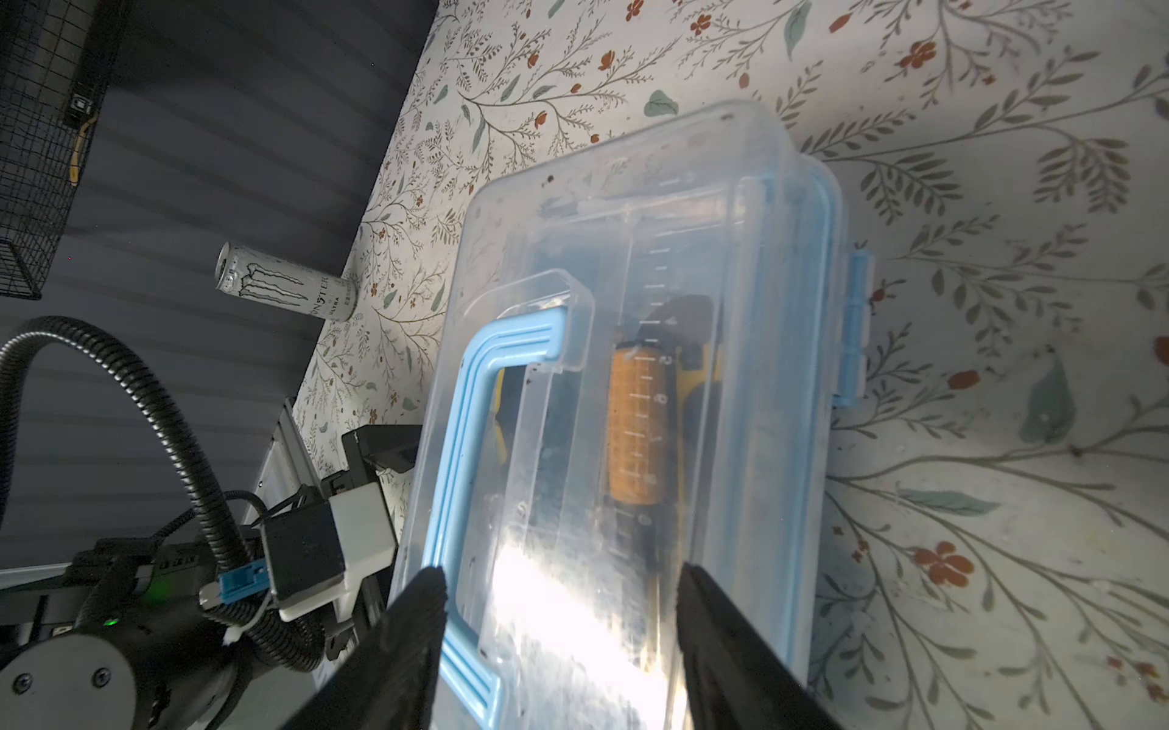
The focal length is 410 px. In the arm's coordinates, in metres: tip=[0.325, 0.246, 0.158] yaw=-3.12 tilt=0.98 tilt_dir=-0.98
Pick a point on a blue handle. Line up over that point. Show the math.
Blue handle: at (517, 340)
Where the gripper would land: (619, 573)
Error right in the image ≈ -0.036 m
Error up in the image ≈ 0.072 m
Image right, in the arm's axes = (cos(yaw), sin(yaw)) = (cos(-3.12), sin(-3.12)) = (-1.000, -0.022)
Image up, in the arm's axes = (-sin(yaw), cos(yaw)) = (0.022, -1.000)
Move = error right × image right + error up × image up = -0.036 × (-1.000, -0.022) + 0.072 × (0.022, -1.000) = (0.038, -0.071) m
Target = tip + move = (0.325, 0.246) + (0.038, -0.071) = (0.363, 0.175) m
Length of the move = √(0.038² + (-0.071)²) = 0.081 m
Lined up before the move (within 0.02 m)? 0.081 ≥ 0.02, so no
